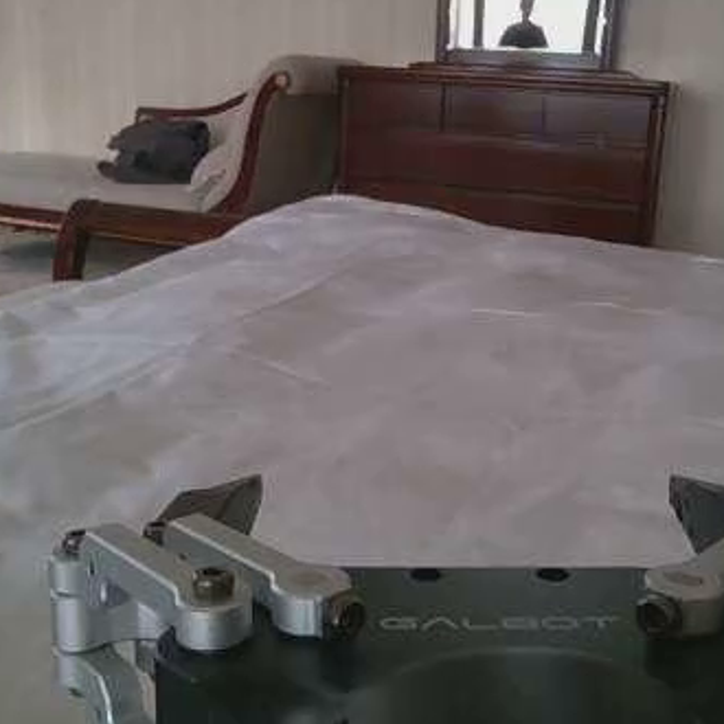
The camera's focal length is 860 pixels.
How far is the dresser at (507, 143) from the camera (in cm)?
304.0
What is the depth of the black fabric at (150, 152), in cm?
339.1
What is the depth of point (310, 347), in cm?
81.9
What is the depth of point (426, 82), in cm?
300.1
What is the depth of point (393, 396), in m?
0.72
